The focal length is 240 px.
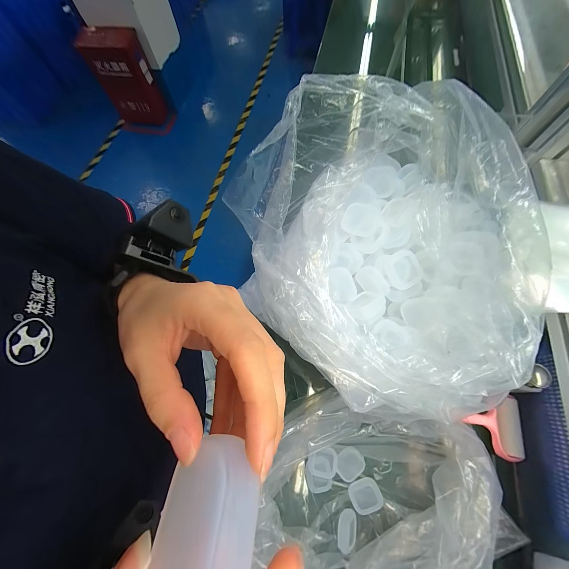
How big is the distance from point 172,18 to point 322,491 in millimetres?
2621

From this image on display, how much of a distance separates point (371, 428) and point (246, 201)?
1.519 feet

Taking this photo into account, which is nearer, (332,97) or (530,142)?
(332,97)

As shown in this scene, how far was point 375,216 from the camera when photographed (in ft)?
1.201

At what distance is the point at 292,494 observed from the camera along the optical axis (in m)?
0.449

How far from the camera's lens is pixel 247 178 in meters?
0.316

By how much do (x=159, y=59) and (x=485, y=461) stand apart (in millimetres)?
2521

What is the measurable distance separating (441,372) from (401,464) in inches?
13.74

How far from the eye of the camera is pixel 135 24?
135.6cm

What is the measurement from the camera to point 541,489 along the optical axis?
17.17 inches

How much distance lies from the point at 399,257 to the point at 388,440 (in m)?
0.374

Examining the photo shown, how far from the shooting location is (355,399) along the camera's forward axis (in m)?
0.302

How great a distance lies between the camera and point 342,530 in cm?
42.3

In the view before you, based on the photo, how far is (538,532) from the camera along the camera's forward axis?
423mm

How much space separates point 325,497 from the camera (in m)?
0.444

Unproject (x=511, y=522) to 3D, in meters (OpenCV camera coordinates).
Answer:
(0.395, 0.414, 0.417)

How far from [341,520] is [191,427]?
0.518 metres

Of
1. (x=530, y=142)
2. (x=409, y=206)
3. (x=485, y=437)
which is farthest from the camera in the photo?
(x=485, y=437)

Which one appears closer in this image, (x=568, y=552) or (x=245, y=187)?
(x=245, y=187)

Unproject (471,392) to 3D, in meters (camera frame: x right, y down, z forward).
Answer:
(0.169, 0.097, 0.216)

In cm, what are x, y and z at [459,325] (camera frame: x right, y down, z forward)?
(20.6, 4.9, 28.2)

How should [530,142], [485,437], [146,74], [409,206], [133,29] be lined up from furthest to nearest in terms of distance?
1. [146,74]
2. [133,29]
3. [485,437]
4. [530,142]
5. [409,206]

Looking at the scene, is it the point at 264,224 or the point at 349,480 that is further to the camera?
the point at 349,480
